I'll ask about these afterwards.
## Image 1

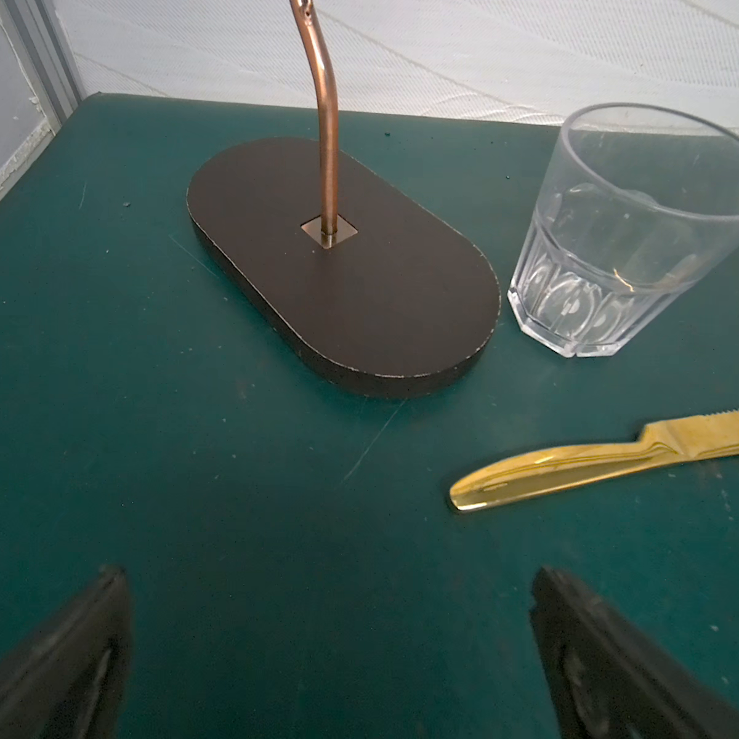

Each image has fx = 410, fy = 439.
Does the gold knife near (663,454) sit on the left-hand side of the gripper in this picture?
Nope
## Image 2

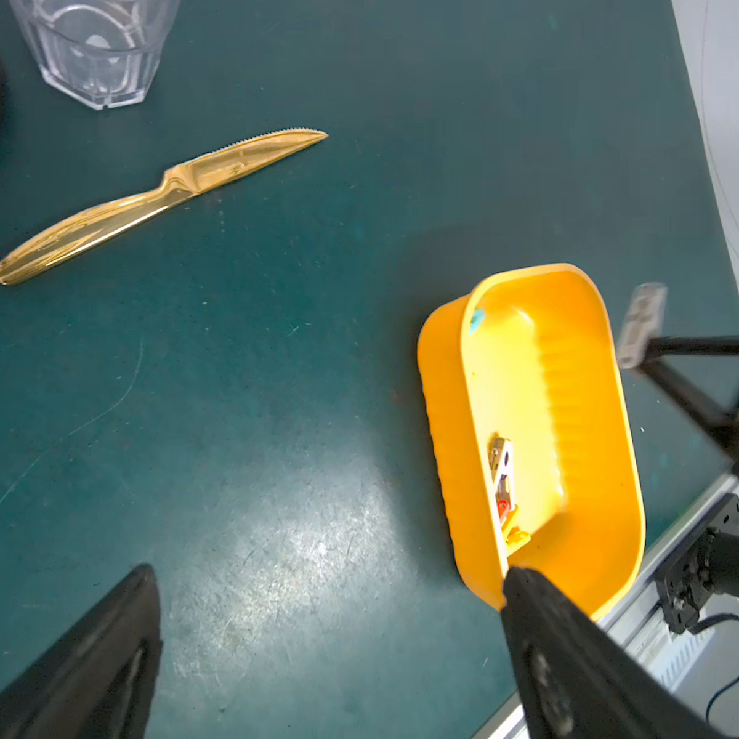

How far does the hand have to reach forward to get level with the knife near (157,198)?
19.5 centimeters
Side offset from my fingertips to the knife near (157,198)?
Left: 10.7 centimeters
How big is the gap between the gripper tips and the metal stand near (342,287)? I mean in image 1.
14.9 centimeters
